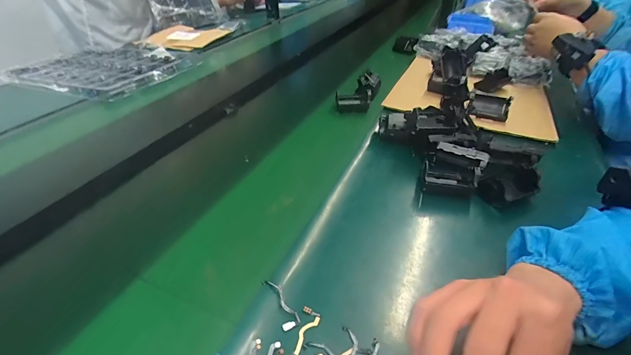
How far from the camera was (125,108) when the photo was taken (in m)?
0.774

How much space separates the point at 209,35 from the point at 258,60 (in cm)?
30.8

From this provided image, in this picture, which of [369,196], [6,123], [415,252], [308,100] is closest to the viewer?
[415,252]

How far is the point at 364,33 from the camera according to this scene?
3.320ft

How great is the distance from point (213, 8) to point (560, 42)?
3.990 ft

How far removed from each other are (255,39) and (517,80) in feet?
3.181

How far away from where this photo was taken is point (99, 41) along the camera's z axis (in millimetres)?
1150

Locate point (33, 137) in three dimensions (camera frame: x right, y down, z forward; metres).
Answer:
(-0.580, -0.081, 0.666)

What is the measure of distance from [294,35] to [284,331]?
143.9cm

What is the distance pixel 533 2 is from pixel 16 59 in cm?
229.9

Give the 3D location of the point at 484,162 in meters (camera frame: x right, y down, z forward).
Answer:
(0.229, -0.020, 0.440)

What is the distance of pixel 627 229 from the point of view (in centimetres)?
30.3

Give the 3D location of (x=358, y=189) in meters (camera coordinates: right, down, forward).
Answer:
(0.059, 0.017, 0.447)

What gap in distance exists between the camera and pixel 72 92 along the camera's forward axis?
2.555 feet

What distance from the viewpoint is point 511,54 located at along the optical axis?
30.81 inches

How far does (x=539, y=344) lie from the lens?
18.7 centimetres

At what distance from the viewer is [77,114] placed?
2.343ft

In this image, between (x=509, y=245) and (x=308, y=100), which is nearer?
(x=509, y=245)

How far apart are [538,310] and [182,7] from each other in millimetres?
1449

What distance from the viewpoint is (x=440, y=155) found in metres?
0.495

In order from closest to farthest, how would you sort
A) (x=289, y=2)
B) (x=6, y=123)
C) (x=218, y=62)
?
1. (x=6, y=123)
2. (x=218, y=62)
3. (x=289, y=2)

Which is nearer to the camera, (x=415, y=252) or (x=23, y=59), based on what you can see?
(x=415, y=252)
